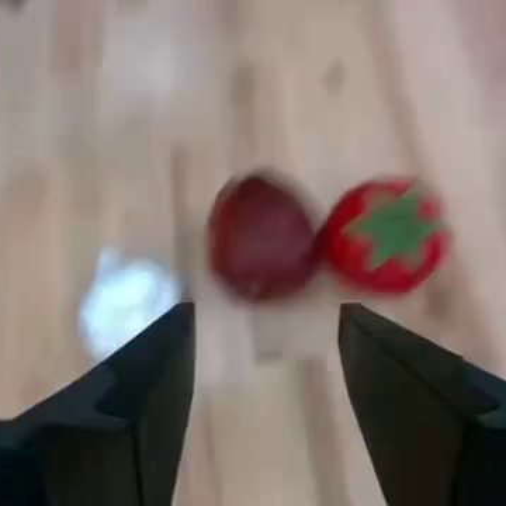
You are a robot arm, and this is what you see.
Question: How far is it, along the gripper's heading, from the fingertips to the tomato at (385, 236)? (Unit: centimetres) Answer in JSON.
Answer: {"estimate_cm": 12.9}

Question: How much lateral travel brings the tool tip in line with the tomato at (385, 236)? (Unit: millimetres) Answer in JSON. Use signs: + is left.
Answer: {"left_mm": -67}

